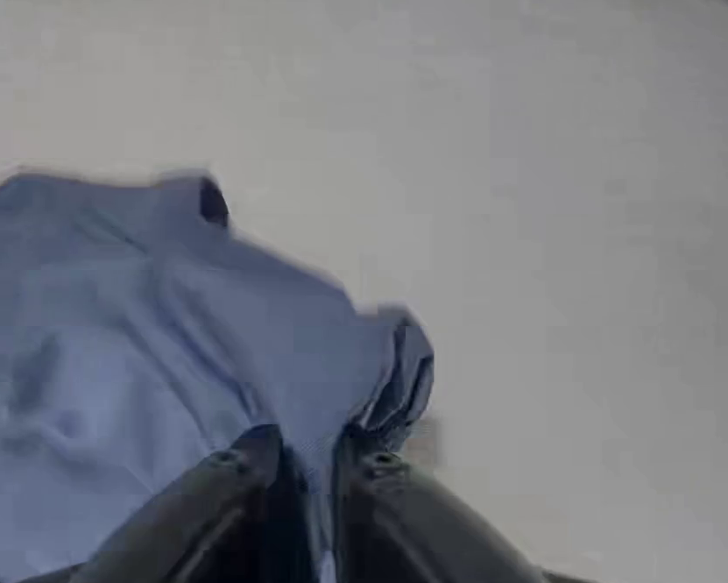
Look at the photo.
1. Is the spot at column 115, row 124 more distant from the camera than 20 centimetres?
Yes.
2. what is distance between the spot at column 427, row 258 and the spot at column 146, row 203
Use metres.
Roughly 0.148 metres.
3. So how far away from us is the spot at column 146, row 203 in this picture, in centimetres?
It's roughly 24.3 centimetres from the lens.
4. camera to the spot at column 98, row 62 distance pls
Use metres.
0.415 metres.
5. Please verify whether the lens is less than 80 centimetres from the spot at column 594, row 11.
Yes.
